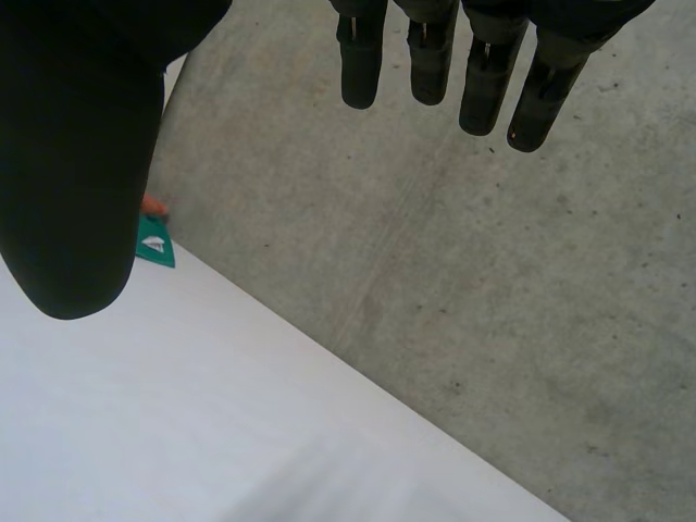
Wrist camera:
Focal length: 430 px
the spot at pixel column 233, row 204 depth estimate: 85.0 cm
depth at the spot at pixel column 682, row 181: 57.0 cm
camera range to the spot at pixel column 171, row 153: 91.3 cm
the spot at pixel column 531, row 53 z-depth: 64.4 cm
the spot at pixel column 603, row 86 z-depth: 60.7 cm
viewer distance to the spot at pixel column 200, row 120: 88.4 cm
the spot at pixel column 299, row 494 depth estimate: 40.0 cm
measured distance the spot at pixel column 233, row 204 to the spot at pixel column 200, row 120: 19.9 cm
